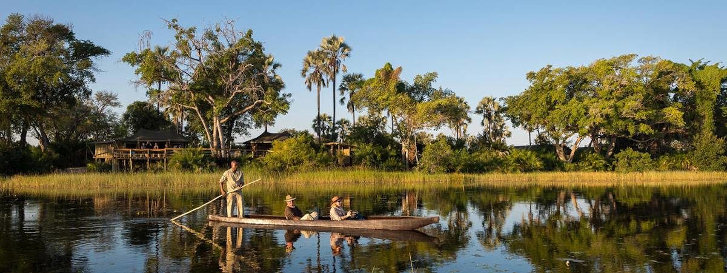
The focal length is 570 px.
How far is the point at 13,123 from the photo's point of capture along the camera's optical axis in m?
44.7

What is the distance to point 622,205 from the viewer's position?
810 inches

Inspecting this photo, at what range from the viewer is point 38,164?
37.6 m

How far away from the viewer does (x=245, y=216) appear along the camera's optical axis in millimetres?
15172

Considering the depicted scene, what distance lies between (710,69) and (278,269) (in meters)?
50.0

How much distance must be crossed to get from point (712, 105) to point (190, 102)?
42.1 m

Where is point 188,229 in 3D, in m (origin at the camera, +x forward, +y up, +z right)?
(14.56, -2.37, -4.47)

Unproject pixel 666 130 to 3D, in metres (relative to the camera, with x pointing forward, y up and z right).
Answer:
(49.59, 0.55, 26.29)

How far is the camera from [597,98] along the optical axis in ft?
147

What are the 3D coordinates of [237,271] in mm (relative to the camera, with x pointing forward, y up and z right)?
(9500, -2244, -2102)

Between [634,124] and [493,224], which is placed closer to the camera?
[493,224]

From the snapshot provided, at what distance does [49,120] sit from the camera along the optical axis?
4662cm

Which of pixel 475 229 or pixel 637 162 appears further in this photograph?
pixel 637 162

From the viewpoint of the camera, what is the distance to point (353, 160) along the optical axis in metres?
42.4

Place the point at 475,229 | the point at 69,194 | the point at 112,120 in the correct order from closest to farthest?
the point at 475,229 → the point at 69,194 → the point at 112,120

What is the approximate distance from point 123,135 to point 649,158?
45526 mm

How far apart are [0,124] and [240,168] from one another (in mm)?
17352

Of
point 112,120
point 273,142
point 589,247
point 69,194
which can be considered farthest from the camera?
point 112,120

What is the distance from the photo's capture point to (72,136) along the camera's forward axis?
57.1m

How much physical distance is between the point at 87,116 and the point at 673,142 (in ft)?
184

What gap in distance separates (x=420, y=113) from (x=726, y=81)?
30.0 m

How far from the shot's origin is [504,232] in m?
13.9

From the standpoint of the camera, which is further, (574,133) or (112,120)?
(112,120)
